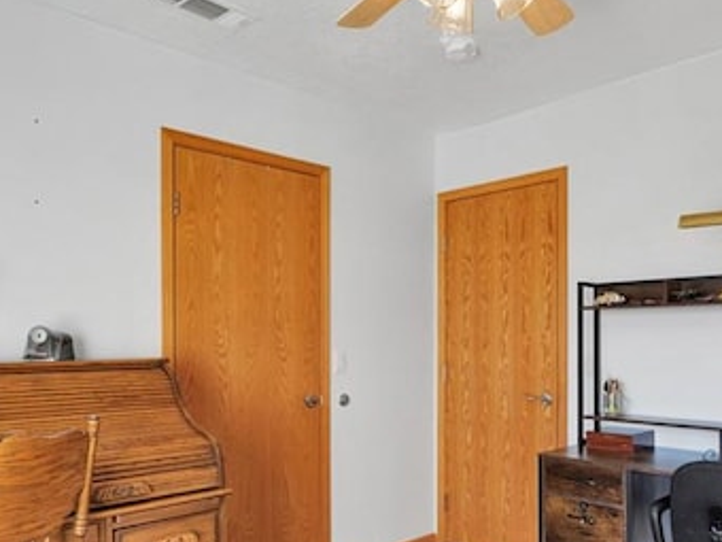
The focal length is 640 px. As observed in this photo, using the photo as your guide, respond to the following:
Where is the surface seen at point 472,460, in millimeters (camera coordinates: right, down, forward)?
(692, 1173, 3830)

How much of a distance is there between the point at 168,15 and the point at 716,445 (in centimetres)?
302

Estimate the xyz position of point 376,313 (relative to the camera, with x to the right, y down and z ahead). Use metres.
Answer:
(0.10, 0.26, 3.79)

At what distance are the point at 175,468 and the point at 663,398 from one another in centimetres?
228

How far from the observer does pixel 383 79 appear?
3.38 meters

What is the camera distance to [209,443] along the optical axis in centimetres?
226

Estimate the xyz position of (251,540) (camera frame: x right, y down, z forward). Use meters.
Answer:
(-0.55, 1.36, 3.15)

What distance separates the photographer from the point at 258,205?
3339 millimetres

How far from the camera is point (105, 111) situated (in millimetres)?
2886

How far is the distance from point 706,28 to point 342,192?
1918mm

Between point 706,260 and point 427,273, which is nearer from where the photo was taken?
point 706,260

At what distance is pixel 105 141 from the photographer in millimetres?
2868

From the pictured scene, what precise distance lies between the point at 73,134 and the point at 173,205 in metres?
0.48

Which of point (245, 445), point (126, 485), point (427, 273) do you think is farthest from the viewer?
point (427, 273)

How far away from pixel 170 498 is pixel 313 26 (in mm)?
1952

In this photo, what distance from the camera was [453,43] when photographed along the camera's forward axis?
209cm

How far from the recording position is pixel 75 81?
281 cm

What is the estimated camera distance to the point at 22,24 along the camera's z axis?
8.82 ft

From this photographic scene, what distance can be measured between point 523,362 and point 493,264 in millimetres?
619

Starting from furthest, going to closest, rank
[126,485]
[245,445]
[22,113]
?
[245,445]
[22,113]
[126,485]

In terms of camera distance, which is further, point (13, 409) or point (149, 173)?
point (149, 173)

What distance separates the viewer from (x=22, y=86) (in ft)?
8.76
